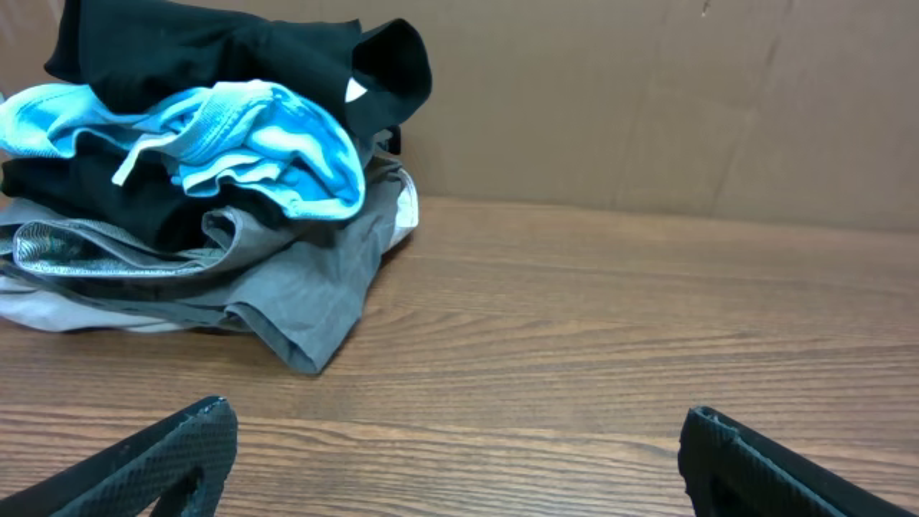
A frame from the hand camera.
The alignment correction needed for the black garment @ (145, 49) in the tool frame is 18.8 centimeters left and 6.4 centimeters up.
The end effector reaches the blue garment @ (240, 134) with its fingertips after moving 13.3 centimeters left, 1.7 centimeters up and 21.4 centimeters forward.
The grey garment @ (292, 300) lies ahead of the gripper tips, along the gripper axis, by 19.6 centimeters.
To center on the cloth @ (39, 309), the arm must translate left.
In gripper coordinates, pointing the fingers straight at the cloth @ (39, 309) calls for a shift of 29.3 centimeters left and 10.0 centimeters down.
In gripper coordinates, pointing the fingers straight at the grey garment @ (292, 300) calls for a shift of 11.2 centimeters left and 8.9 centimeters down.
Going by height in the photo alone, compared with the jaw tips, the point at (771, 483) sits lower.
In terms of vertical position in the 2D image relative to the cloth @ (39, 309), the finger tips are further down.
